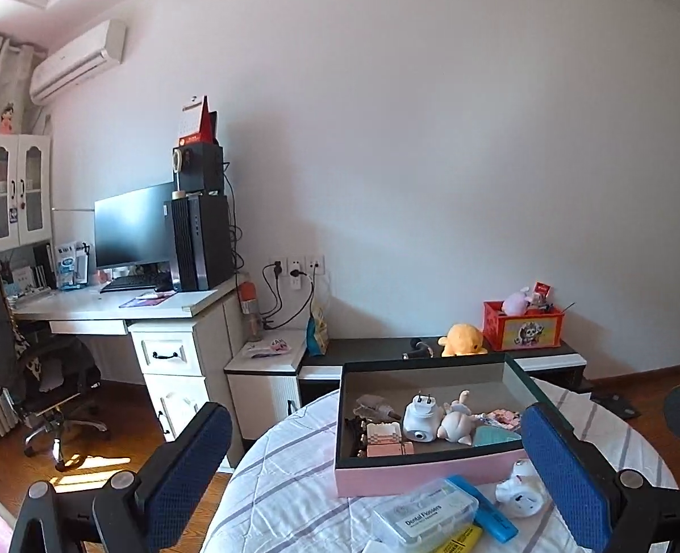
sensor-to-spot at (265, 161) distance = 1.52 m
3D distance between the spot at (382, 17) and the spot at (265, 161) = 0.91 m
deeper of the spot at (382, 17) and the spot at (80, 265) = The spot at (80, 265)
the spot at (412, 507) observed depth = 0.26 m
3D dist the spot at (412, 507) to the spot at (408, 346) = 1.24 m
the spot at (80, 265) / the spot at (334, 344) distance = 1.59 m
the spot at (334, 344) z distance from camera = 1.56 m
